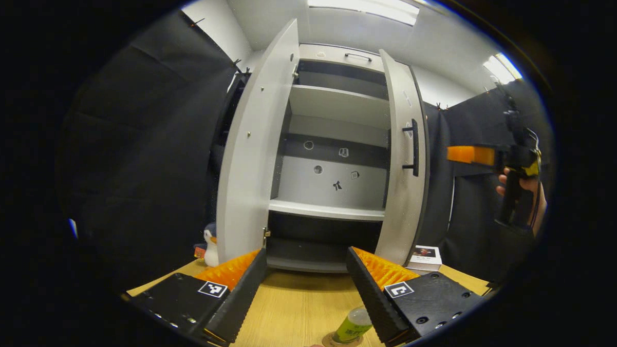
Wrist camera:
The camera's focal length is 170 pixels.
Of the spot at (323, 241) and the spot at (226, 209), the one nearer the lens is the spot at (226, 209).
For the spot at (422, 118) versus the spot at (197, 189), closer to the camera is the spot at (422, 118).
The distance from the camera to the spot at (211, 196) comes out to 83.9 centimeters.
